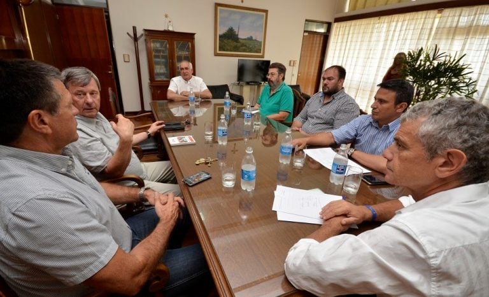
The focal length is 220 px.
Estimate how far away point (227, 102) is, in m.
2.740
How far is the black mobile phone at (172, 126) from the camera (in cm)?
194.6
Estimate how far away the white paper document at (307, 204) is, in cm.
98.5
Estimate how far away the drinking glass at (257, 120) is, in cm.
228.5
